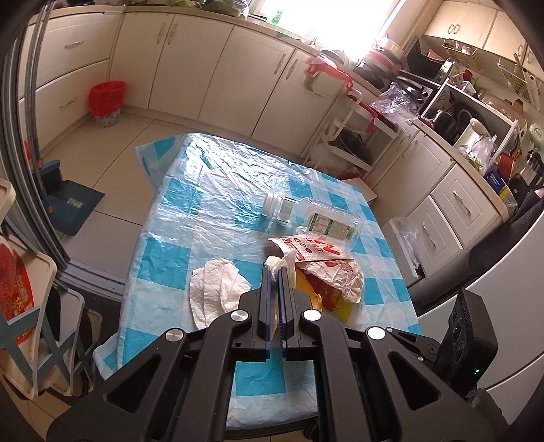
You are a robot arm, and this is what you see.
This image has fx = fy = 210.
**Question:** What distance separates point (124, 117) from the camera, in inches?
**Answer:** Point (124, 117) sits about 40.2 inches away.

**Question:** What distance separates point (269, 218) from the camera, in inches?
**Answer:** Point (269, 218) sits about 13.7 inches away.

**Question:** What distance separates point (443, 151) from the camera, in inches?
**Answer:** Point (443, 151) sits about 28.5 inches away.

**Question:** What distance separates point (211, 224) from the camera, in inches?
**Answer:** Point (211, 224) sits about 11.3 inches away.

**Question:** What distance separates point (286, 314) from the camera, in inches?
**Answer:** Point (286, 314) sits about 3.2 inches away.

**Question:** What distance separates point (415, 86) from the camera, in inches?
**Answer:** Point (415, 86) sits about 40.6 inches away.

